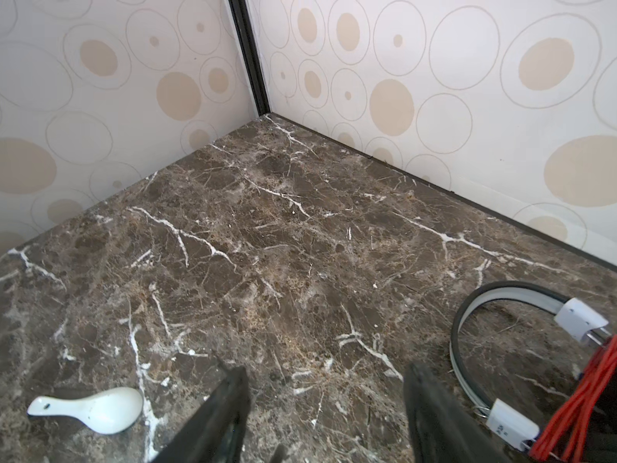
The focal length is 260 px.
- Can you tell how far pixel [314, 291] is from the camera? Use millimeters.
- Around 390 mm
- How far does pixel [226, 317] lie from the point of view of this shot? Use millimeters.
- Around 384 mm
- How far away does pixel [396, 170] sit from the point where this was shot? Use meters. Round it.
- Around 0.54 m
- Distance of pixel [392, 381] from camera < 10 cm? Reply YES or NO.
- NO
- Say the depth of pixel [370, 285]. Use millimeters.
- Around 383 mm
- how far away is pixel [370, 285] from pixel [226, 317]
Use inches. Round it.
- Around 8 in
